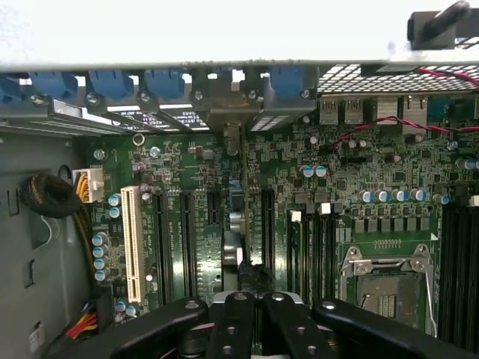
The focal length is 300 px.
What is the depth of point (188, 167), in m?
0.22
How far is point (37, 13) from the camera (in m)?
0.07
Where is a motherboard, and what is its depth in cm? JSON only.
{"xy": [341, 217], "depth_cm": 22.9}
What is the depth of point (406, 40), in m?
0.07
